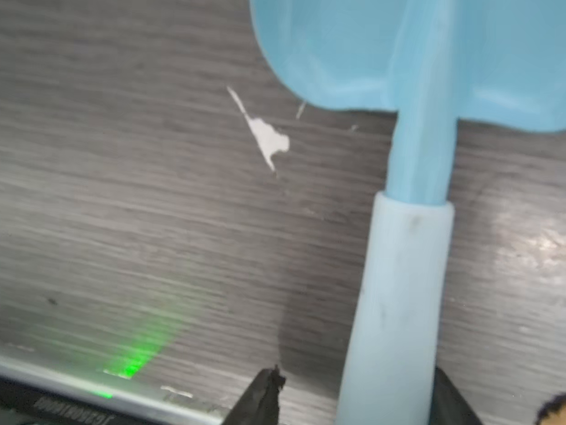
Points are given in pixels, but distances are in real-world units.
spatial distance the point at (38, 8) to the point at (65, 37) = 0.3 inches
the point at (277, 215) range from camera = 3.3 inches
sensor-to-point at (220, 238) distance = 3.6 inches
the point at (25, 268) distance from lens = 4.8 inches
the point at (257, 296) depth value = 3.7 inches
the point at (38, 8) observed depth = 3.3 inches
